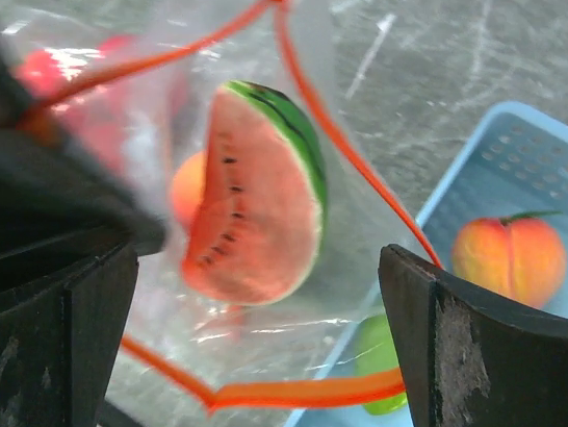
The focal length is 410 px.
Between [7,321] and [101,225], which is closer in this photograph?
[7,321]

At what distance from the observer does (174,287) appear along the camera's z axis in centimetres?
35.2

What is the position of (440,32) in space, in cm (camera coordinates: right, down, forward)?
(14.8, -17.1, 38.3)

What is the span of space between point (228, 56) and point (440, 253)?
10.51 inches

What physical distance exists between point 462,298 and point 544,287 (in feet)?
0.773

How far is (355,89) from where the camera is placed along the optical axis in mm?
378

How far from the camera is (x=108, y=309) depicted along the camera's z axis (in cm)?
12.0

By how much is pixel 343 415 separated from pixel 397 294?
0.738 ft

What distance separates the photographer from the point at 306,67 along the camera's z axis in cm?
38.6

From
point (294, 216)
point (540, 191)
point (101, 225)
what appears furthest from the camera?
point (540, 191)

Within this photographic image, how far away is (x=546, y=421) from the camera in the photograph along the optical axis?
0.068 meters

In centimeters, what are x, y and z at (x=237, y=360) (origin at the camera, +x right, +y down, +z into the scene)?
(-3.8, 12.0, 33.6)

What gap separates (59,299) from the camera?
0.301ft

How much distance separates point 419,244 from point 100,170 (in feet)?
0.897

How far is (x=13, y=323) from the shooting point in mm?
75

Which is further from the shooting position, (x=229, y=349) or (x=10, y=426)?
(x=229, y=349)

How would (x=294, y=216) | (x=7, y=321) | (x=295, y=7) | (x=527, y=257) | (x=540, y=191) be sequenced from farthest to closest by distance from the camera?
(x=295, y=7) > (x=540, y=191) > (x=527, y=257) > (x=294, y=216) > (x=7, y=321)

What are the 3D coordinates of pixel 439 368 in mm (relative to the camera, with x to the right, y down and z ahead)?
(39, 38, 103)

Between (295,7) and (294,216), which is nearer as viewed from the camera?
(294,216)

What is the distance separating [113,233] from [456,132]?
0.315 m

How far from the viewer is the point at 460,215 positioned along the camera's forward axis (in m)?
0.345

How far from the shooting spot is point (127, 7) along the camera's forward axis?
0.416 m
